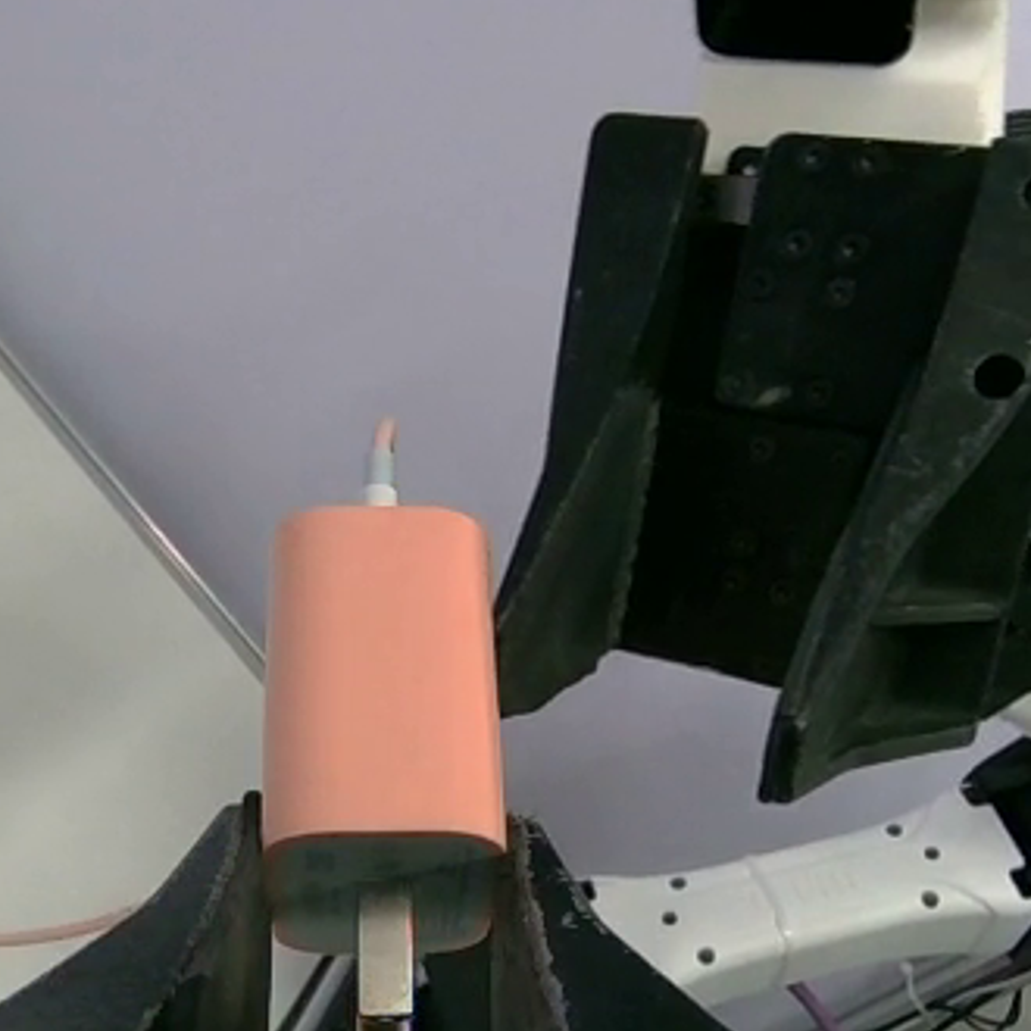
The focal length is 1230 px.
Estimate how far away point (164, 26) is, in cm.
70.9
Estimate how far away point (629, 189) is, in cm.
22.0
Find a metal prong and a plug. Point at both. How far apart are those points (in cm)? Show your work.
Metal prong: pixel (382, 904), depth: about 13.7 cm
Plug: pixel (382, 773), depth: about 13.0 cm
Offset in the image plane: about 1.5 cm
Depth offset = 13.7 - 13.0 = 0.7 cm
Distance = sqrt(offset in the image plane^2 + depth offset^2) = sqrt(1.5^2 + 0.7^2) = 1.7 cm
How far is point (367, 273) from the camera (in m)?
0.732
